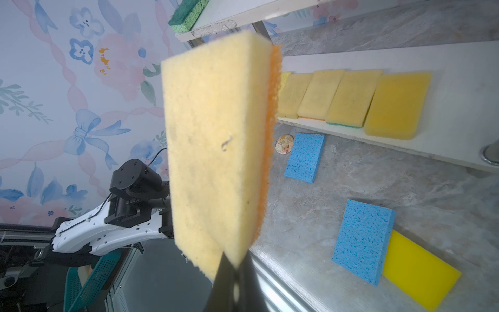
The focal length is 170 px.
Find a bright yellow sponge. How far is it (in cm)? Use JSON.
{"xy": [392, 120], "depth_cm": 30.0}
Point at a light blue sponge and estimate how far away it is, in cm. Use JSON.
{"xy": [309, 143], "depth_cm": 46.1}
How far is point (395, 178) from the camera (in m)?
0.343
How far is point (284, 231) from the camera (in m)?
0.433
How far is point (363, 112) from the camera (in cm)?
33.8
